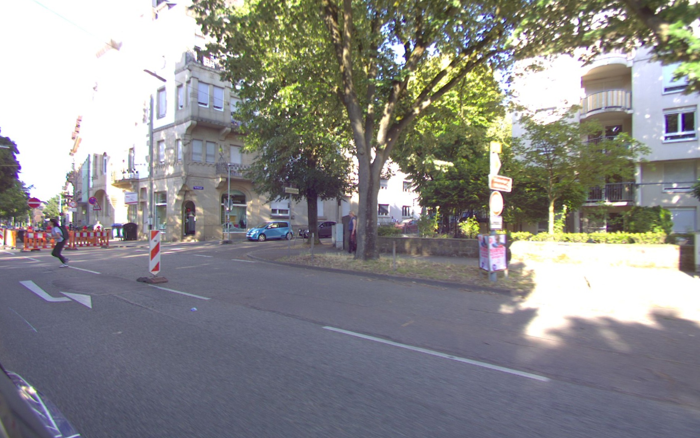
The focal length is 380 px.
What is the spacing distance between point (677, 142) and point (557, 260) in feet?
48.7

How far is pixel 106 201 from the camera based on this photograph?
33.4 m

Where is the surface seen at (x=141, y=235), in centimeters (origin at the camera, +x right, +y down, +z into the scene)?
(-1719, 131, 3087)

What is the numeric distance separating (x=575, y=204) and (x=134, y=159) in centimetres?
3247

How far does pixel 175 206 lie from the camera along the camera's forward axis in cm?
2742

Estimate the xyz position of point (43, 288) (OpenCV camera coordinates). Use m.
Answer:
(-7.55, 1.66, 9.17)

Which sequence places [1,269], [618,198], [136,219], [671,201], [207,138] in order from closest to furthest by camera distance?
[1,269] → [671,201] → [618,198] → [207,138] → [136,219]

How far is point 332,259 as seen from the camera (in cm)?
1492

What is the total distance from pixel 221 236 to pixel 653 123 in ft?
93.2

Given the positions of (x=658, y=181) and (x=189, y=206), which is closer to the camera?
(x=658, y=181)

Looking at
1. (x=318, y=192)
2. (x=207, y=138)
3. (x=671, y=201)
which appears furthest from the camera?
(x=207, y=138)

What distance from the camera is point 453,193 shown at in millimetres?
24721

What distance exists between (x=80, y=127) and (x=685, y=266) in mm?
59058

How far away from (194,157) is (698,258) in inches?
1080

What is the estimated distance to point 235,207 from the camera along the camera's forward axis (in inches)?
1181

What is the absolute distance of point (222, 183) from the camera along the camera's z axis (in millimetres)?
27928

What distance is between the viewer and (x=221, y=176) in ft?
94.2

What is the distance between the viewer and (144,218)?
102ft

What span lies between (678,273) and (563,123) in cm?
694

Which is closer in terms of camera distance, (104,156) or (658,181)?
(658,181)

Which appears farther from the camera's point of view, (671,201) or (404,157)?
(671,201)

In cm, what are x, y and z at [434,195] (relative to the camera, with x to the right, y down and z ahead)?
(586, -162, 2645)

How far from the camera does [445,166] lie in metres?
14.8
